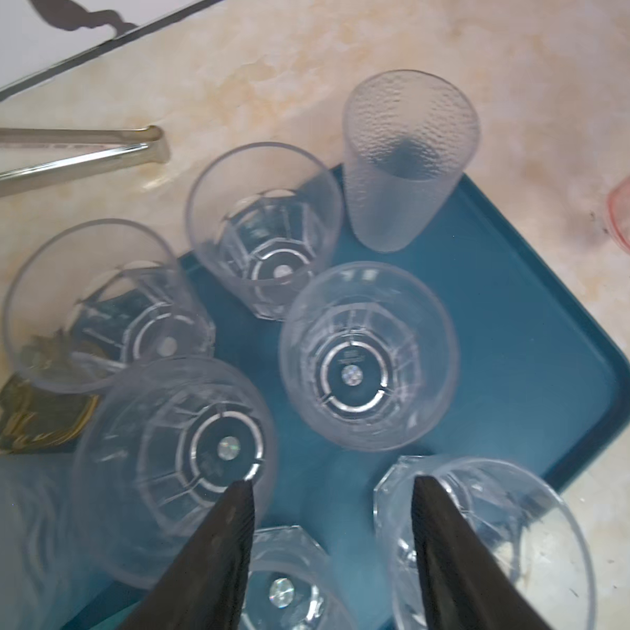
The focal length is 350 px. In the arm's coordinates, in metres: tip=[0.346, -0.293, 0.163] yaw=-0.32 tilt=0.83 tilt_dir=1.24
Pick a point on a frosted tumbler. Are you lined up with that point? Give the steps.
Frosted tumbler: at (536, 517)
Spot straight below the gripper: (325, 469)
Error right in the image: about 0.097 m
Error up in the image: about -0.015 m
Image right, in the arm's axes = (cos(yaw), sin(yaw)) = (cos(-0.32), sin(-0.32)) = (0.949, -0.315)
Image up, in the arm's axes = (-sin(yaw), cos(yaw)) = (0.315, 0.949)
Move = error right * image right + error up * image up = 0.097 * (0.949, -0.315) + (-0.015) * (0.315, 0.949) = (0.087, -0.045) m
New position = tip + move = (0.346, -0.293) + (0.087, -0.045) = (0.433, -0.338) m
Distance to move = sqrt(0.087^2 + (-0.045)^2) = 0.098 m
Lined up (within 0.02 m)? 0.098 >= 0.02, so no
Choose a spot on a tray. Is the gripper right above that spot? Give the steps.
Tray: at (543, 403)
Spot straight below the gripper: (325, 469)
Error right in the image: about 0.152 m
Error up in the image: about 0.039 m
Image right, in the arm's axes = (cos(yaw), sin(yaw)) = (cos(-0.32), sin(-0.32)) = (0.949, -0.315)
Image up, in the arm's axes = (-sin(yaw), cos(yaw)) = (0.315, 0.949)
Move = error right * image right + error up * image up = 0.152 * (0.949, -0.315) + 0.039 * (0.315, 0.949) = (0.157, -0.011) m
New position = tip + move = (0.346, -0.293) + (0.157, -0.011) = (0.503, -0.304) m
Distance to move = sqrt(0.157^2 + (-0.011)^2) = 0.157 m
Lined up (within 0.02 m)? 0.157 >= 0.02, so no
